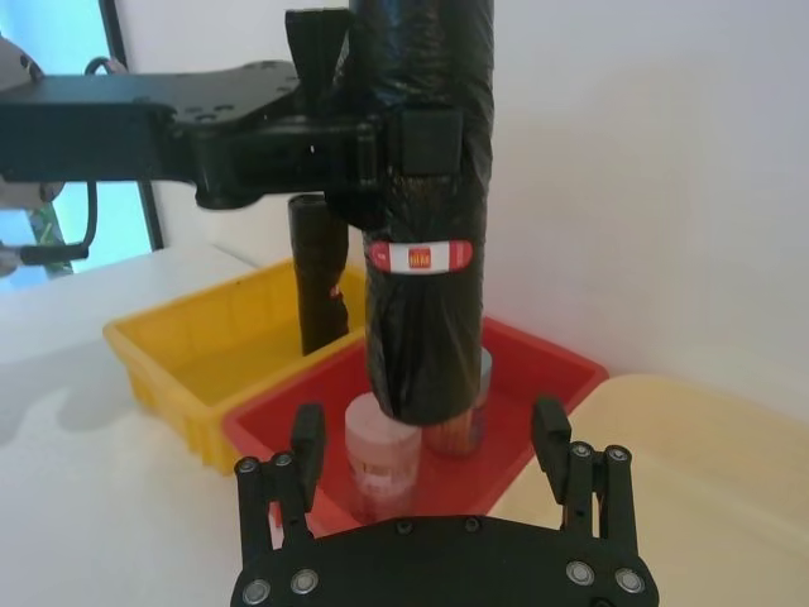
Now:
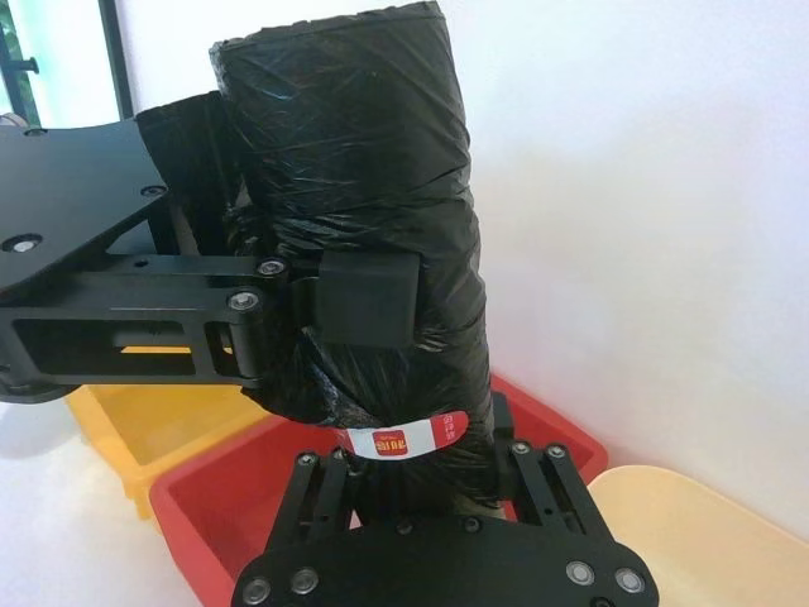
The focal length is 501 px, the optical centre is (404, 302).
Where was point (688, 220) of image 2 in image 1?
[647, 158]
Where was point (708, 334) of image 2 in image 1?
[675, 251]
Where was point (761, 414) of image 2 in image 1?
[726, 311]
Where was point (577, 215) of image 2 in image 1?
[556, 169]
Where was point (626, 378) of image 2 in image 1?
[613, 304]
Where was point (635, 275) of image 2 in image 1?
[610, 211]
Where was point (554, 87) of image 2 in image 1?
[526, 65]
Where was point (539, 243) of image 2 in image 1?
[527, 199]
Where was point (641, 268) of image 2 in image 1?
[614, 205]
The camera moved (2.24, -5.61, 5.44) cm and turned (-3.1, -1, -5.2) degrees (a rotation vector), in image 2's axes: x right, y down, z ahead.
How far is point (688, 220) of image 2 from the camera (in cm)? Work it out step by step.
In image 1: (647, 158)
Lens distortion: small
Corrected for the turn = (647, 158) rotated by (3.1, 1, 5.2) degrees = (676, 151)
Parallax in y = 151 − 220 = -69 px
Pixels from centre = 151 − 302 = -151 px
Depth = (focal length × move down − pixels from centre × move ahead) / parallax = (501 × (-5.61) − (-151) × 5.44) / (-69) = (-2810.61 − (-821.44)) / (-69) = -1989.17 / (-69) = 28.8 cm
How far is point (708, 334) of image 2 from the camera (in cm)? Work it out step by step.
In image 1: (675, 251)
Lens distortion: small
Corrected for the turn = (675, 251) rotated by (3.1, 1, 5.2) degrees = (693, 248)
Parallax in y = 248 − 334 = -86 px
Pixels from centre = 248 − 302 = -54 px
Depth = (focal length × move down − pixels from centre × move ahead) / parallax = (501 × (-5.61) − (-54) × 5.44) / (-86) = (-2810.61 − (-293.76)) / (-86) = -2516.85 / (-86) = 29.3 cm
